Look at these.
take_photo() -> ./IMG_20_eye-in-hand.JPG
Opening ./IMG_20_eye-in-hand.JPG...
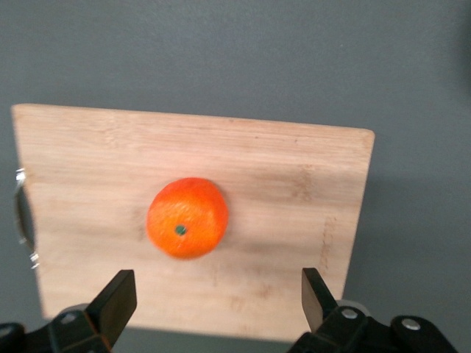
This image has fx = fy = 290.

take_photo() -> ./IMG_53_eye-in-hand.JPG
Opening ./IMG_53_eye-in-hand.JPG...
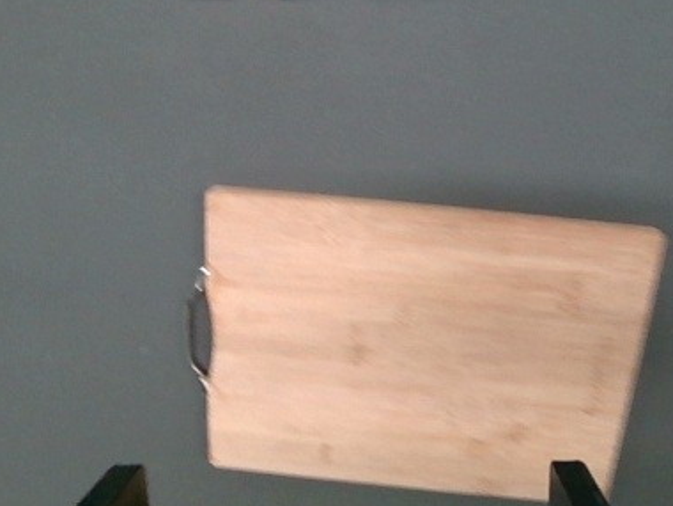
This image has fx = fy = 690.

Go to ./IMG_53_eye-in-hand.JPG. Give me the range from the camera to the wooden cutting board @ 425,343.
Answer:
The wooden cutting board @ 425,343 lies at roughly 20.6 inches from the camera.
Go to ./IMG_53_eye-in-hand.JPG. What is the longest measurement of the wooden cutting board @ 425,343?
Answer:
Measured end to end, the wooden cutting board @ 425,343 is approximately 13.8 inches.
